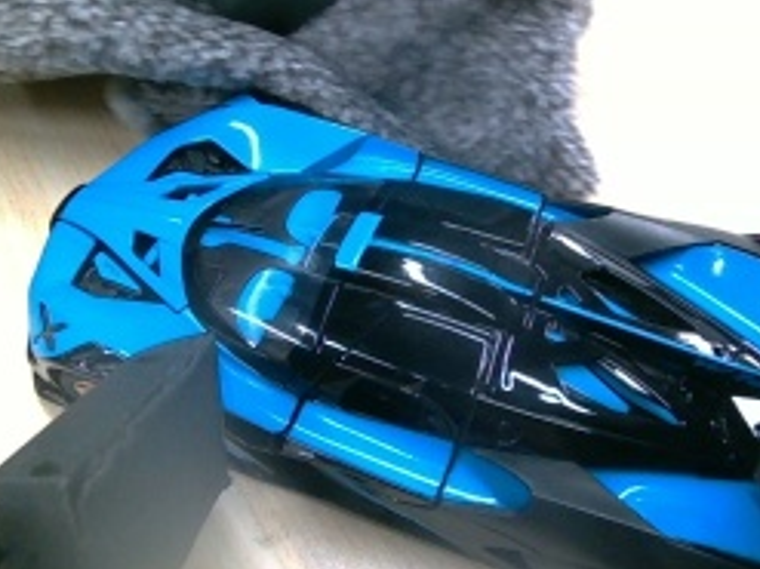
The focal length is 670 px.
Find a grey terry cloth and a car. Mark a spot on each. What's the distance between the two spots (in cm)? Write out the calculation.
Grey terry cloth: pixel (432, 59), depth ≈ 13.3 cm
Car: pixel (500, 349), depth ≈ 9.7 cm
Difference across the image ≈ 5.7 cm
Depth difference = 13.3 - 9.7 = 3.6 cm
Straight-line distance = sqrt(difference across the image^2 + depth difference^2) = sqrt(5.7^2 + 3.6^2) = 6.7 cm
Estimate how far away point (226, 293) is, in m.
0.110
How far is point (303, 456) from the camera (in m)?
0.099
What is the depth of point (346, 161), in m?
0.126
